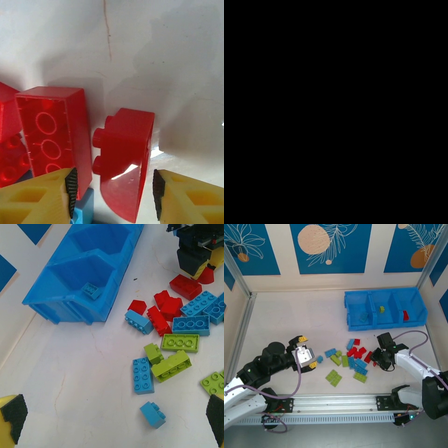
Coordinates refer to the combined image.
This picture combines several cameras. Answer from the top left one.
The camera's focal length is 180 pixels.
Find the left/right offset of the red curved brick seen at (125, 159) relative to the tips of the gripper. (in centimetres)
Close to 0.4 centimetres to the right.
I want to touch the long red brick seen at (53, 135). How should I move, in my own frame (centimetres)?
That's 3.4 centimetres to the left, 1.6 centimetres up and 1.4 centimetres forward.
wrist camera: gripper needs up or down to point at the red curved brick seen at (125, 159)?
Shift up.
